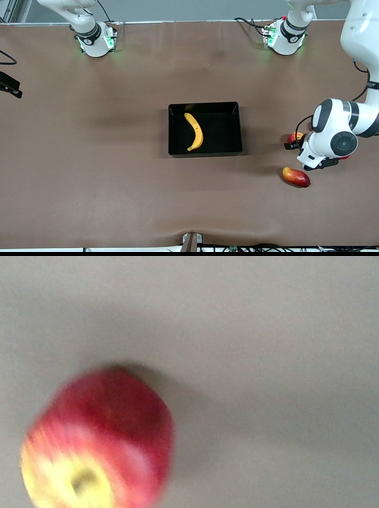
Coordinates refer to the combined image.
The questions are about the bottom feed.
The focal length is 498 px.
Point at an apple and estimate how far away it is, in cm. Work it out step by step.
Pixel: (97, 451)
Edge pixels: (45, 410), (158, 499)
Apparent span = sqrt((158 - 45)^2 + (499 - 410)^2) = 144 px
Actual span: about 6.3 cm
Distance = focal length * actual span / apparent span = 498 * 6.3 / 144 = 21.8 cm
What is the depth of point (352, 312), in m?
0.227
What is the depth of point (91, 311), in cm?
24.9
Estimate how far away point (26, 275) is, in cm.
24.7
